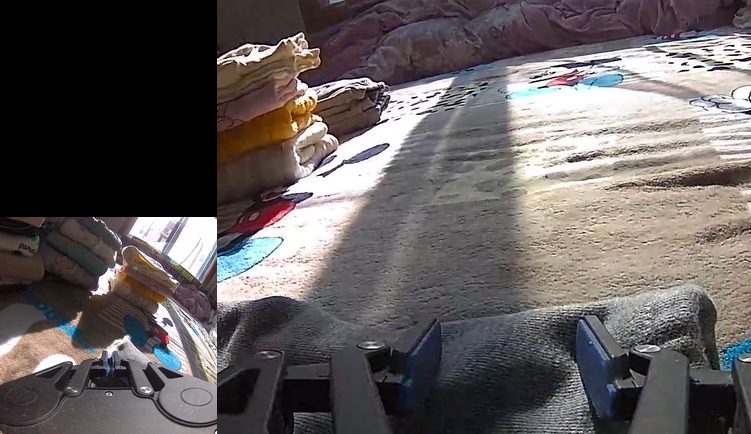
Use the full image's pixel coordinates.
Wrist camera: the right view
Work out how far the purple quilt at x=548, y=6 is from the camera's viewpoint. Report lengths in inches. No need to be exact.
56
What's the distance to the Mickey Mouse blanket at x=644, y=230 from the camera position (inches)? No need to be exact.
10
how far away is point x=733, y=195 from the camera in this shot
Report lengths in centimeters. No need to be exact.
26
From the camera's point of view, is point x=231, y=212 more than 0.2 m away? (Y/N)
Y
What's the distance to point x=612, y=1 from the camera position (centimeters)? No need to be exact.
138
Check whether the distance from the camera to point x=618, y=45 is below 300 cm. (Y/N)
Y
